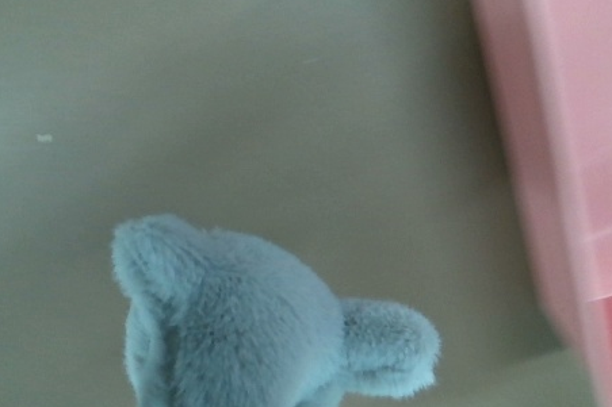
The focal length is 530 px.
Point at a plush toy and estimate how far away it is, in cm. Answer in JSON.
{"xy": [247, 353], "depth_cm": 13.9}
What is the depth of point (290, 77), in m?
0.33
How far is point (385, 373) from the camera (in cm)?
16.9
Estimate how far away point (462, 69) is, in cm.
32.3
